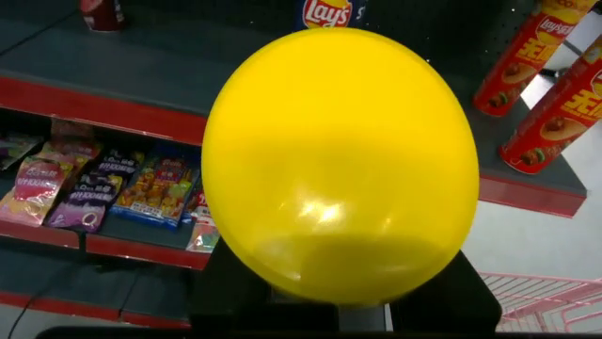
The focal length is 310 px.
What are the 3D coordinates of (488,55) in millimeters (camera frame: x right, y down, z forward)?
(390, -239, 641)

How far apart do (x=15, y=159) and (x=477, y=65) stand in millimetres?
1117

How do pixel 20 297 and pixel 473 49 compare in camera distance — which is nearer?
pixel 473 49

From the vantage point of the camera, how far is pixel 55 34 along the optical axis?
0.501 metres

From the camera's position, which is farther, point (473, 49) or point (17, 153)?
point (17, 153)

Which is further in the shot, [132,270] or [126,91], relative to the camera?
[132,270]

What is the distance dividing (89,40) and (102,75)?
0.389 ft

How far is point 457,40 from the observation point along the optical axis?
0.628 meters

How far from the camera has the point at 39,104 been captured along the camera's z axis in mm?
414

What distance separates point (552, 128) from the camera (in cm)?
42.8

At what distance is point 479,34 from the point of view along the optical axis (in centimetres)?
61.6

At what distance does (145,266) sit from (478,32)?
1.142m

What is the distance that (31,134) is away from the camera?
0.855m

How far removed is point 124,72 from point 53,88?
9.0 cm

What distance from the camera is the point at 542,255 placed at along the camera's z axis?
5.327 ft

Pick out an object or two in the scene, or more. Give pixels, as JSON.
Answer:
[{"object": "yellow-lidded can", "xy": [340, 161]}]

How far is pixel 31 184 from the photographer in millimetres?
720

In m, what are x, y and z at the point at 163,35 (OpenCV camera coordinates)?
(-0.249, -0.245, 0.560)
